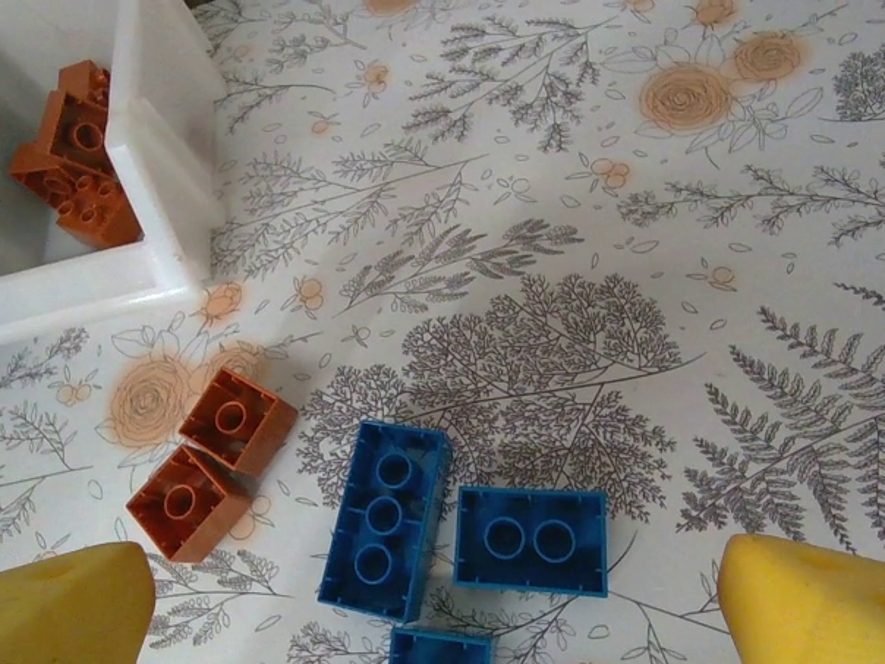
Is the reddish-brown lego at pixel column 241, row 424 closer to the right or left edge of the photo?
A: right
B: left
B

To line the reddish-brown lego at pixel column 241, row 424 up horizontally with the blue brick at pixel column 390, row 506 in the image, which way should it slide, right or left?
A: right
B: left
A

